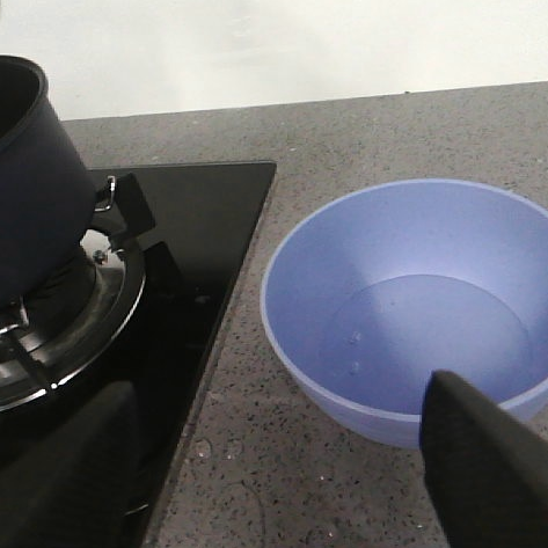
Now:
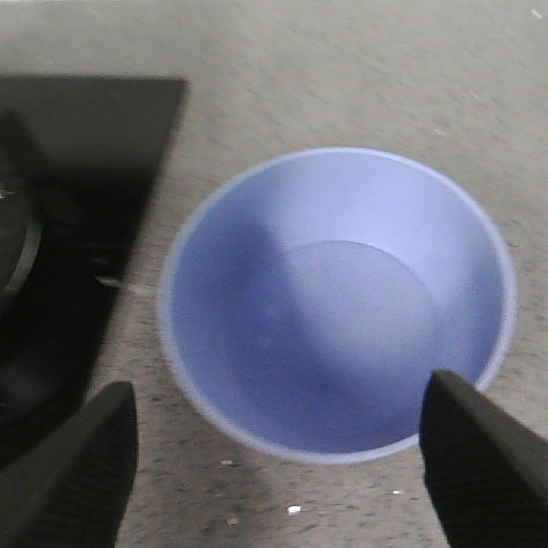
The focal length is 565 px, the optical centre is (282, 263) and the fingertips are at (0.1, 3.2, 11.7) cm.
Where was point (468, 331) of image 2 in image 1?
out of view
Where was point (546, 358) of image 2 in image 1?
out of view
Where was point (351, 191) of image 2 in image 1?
[431, 223]
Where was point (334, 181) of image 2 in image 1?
[414, 213]
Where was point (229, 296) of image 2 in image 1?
[320, 322]
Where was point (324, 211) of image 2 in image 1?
[406, 245]
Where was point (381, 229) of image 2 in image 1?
[463, 260]
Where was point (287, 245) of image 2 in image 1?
[371, 279]
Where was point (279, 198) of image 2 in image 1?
[363, 231]
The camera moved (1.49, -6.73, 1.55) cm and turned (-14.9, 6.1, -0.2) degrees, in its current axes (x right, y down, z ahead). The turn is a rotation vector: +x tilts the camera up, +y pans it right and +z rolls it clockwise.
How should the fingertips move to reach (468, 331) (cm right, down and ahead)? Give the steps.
Match in image 1: out of view, so can't triangulate
Depth ≈ 25.7 cm
Right of the camera = (x − centre x) × depth / focal length = (468 − 282) × 25.7 / 565 = 8.5 cm
Down from the camera = (y − centre y) × depth / focal length = (331 − 263) × 25.7 / 565 = 3.1 cm
From the fingertips = (right, down, depth) − fingertips = (8.5, 3.1, 25.7) − (0.1, 3.2, 11.7) = (8.4, -0.1, 14.0) cm
Between the fingers? no
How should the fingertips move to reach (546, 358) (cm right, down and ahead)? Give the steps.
Match in image 1: out of view, so can't triangulate
Depth ≈ 29.0 cm
Right of the camera ≈ 13.4 cm
Down from the camera ≈ 4.8 cm
From the fingertips = (right, down, depth) − fingertips = (13.4, 4.8, 29.0) − (0.1, 3.2, 11.7) = (13.3, 1.6, 17.3) cm
Between the fingers? no
